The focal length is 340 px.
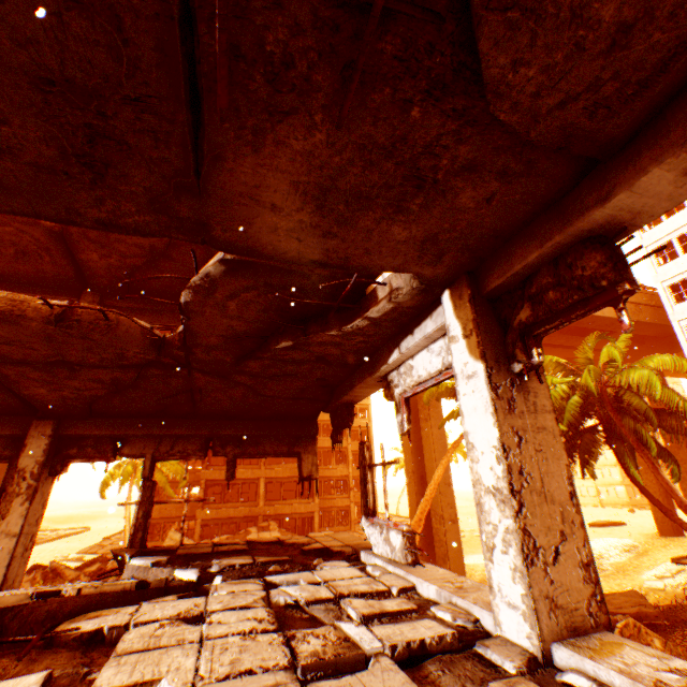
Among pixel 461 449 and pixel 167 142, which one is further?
pixel 461 449

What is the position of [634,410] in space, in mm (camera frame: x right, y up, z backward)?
(14278, -3287, -16828)

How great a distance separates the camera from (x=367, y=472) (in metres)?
5.38

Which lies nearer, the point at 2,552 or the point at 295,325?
the point at 295,325

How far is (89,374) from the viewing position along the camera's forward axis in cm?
507

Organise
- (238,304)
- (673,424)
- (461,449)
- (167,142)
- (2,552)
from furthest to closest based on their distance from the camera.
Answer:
(461,449), (673,424), (2,552), (238,304), (167,142)

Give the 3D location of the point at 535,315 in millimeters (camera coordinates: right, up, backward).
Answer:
(1395, 207, -2500)

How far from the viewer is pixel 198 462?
5575cm

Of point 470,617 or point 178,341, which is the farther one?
point 178,341

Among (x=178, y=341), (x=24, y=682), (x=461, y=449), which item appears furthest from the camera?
(x=461, y=449)

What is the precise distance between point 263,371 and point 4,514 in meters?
4.58

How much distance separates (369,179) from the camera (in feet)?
6.57

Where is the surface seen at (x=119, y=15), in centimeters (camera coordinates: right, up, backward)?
(-83, 122, -128)

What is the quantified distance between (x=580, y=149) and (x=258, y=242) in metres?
2.00

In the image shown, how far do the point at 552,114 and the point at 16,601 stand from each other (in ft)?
16.6

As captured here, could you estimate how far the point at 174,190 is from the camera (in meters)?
2.04

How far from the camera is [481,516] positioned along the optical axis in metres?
2.54

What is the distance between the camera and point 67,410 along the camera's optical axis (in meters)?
6.01

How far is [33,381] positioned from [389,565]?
221 inches

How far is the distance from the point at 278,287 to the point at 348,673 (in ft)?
10.7

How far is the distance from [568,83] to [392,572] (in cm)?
447

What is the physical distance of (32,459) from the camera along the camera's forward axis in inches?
228

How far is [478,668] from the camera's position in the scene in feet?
6.57
